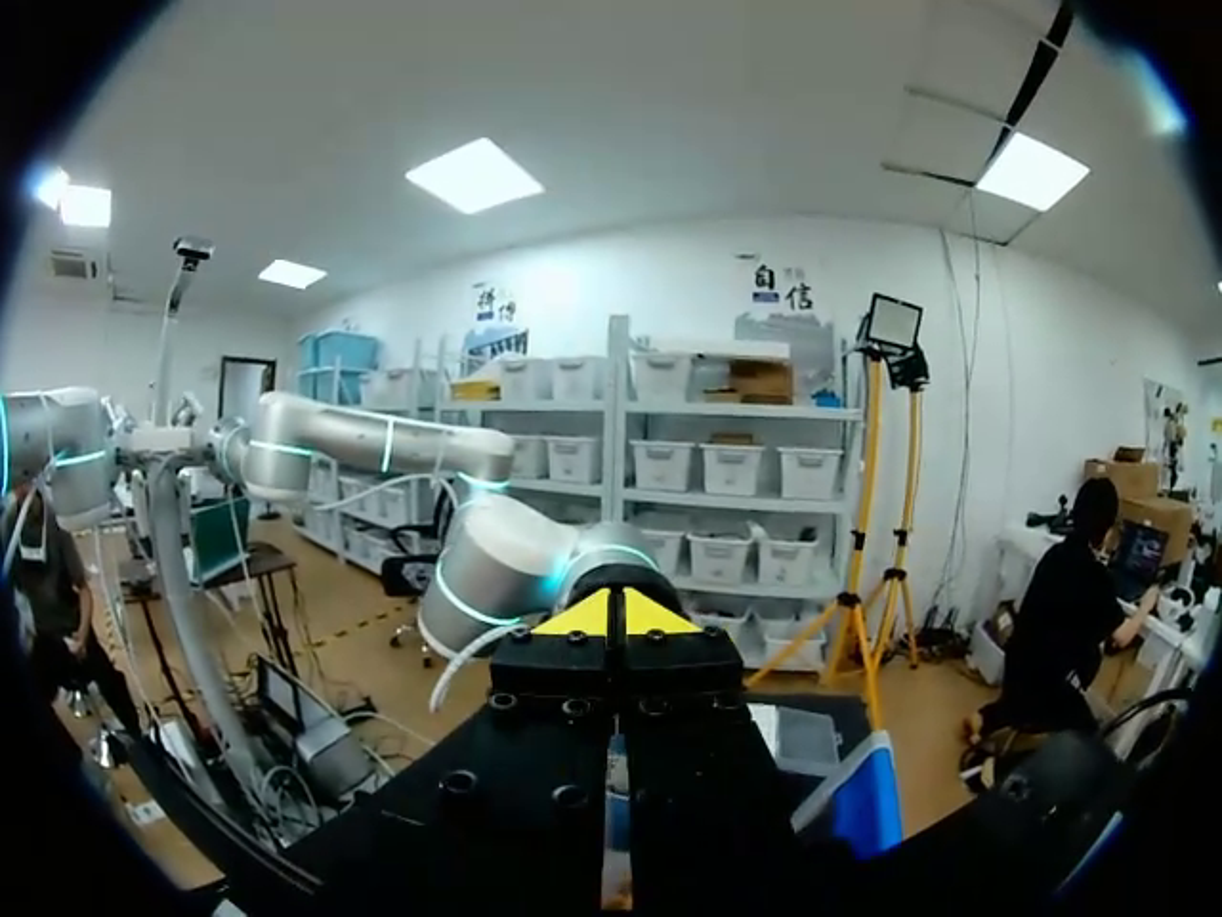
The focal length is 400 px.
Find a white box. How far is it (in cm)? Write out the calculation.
Position in the image: (732, 467)
Opposite edges: (706, 468), (759, 471)
Span in pixels = sqrt((759 - 706)**2 + (471 - 468)**2) = 53 px
True span ~ 24.4 cm
Distance from the camera = focal length * true span / span in pixels = 400 * 24.4 / 53 = 184.2 cm
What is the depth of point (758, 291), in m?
2.165
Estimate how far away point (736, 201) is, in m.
2.045
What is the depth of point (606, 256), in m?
2.489
